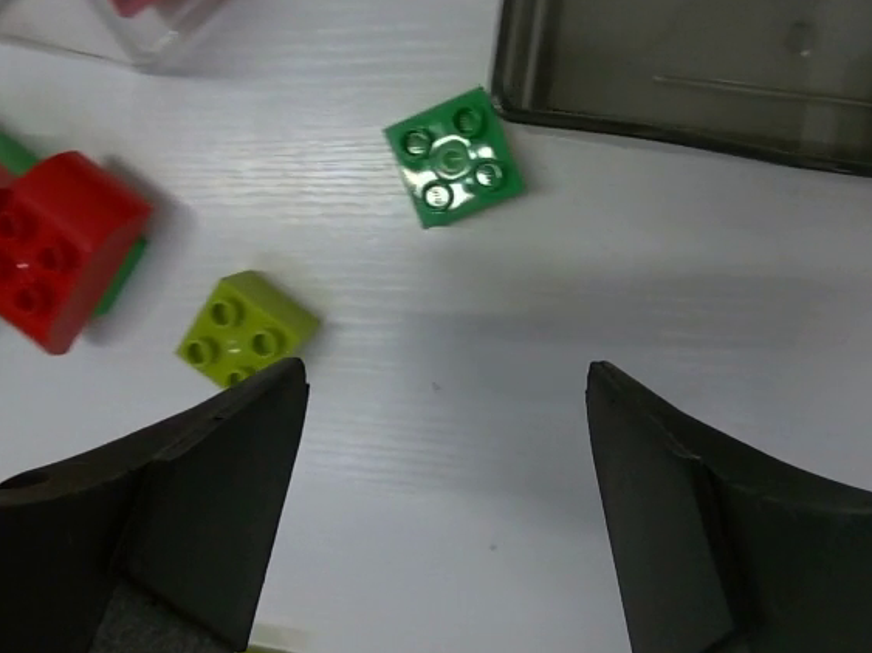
Input: To slip past the red lego at (67,228) without contact, should the gripper travel along the right or left part of the frame?
(A) left (B) right
Output: B
Input: On a round trip from its current spot to the red lego at (67,228) and back, does the gripper's outbound leg head left in the camera view?
(A) no (B) yes
Output: B
